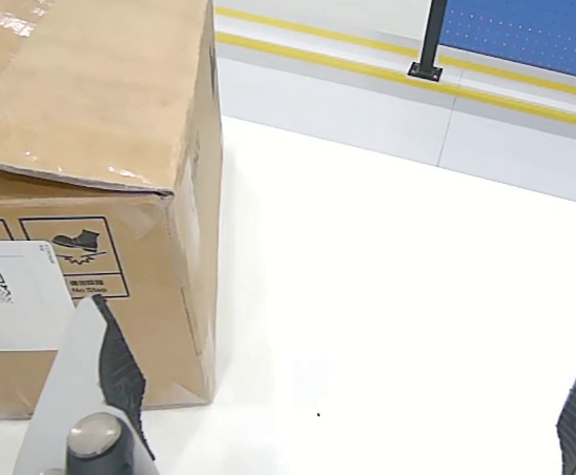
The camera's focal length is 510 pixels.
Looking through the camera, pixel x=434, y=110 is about 1.91 m away.
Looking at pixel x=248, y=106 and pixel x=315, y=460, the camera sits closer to pixel x=315, y=460.
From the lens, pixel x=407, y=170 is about 0.49 m away.
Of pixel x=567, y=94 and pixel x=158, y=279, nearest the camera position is pixel x=158, y=279.
